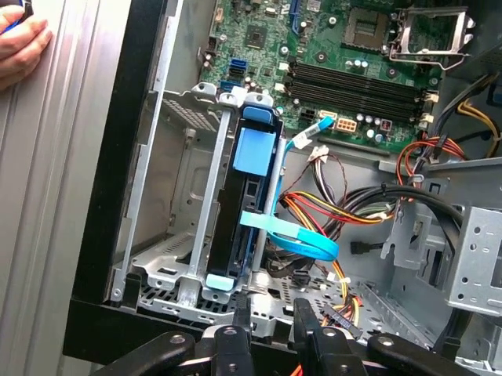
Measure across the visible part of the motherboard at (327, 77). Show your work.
Real size ≈ 25.0 cm
Opposite edges: (201, 77), (440, 77)
Size in pixels = 440 - 201 = 239 px
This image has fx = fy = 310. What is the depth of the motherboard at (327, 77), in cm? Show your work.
Depth = focal length * real size / size in pixels = 310 * 25.0 / 239 = 32.4 cm
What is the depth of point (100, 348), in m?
0.180
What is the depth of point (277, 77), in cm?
32.7
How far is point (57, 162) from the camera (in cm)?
35.9
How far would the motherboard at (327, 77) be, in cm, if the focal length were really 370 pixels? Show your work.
Depth = focal length * real size / size in pixels = 370 * 25.0 / 239 = 38.7 cm
